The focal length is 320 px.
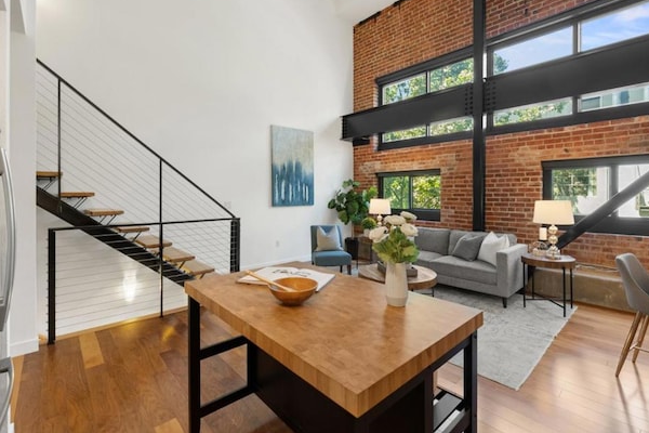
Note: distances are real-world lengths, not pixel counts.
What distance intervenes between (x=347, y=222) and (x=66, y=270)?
14.4 ft

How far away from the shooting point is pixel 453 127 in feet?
17.5

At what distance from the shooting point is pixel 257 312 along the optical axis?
1264 mm

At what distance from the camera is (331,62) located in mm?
6441

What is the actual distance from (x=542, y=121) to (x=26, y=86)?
5.55 meters

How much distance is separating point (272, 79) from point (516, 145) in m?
4.00

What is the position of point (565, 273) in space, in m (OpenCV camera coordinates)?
(2.72, 0.64, 3.66)

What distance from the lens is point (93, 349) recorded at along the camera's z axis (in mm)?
2612

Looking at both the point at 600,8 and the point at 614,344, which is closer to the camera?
the point at 614,344

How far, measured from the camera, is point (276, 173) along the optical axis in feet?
18.3

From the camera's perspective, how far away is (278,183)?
5621 mm

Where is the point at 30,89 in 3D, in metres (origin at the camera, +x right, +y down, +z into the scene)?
(-2.36, -1.02, 2.49)

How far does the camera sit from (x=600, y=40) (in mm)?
3836

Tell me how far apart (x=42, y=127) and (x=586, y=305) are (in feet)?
21.3

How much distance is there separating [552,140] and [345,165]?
3642 millimetres

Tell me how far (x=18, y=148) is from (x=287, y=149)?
3.79 metres

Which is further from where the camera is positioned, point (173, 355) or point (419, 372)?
point (173, 355)

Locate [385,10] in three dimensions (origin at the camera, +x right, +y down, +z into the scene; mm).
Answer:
(1186, -4017, 6192)

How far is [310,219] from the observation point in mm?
6191

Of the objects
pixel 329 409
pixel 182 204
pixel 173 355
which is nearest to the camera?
pixel 329 409

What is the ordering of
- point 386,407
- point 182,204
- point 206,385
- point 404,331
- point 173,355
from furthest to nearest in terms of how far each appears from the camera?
point 182,204 > point 173,355 > point 206,385 > point 404,331 > point 386,407

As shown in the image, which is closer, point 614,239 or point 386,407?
point 386,407

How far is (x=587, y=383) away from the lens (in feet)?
7.24
